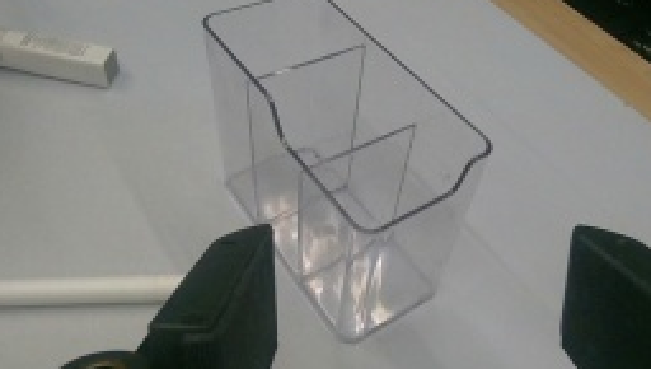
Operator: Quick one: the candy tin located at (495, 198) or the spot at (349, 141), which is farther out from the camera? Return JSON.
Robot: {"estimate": null}
Operator: Between the spot at (306, 47) and the organizer located at (347, 161), which is at greater depth? Return JSON.
Robot: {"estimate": "spot at (306, 47)"}
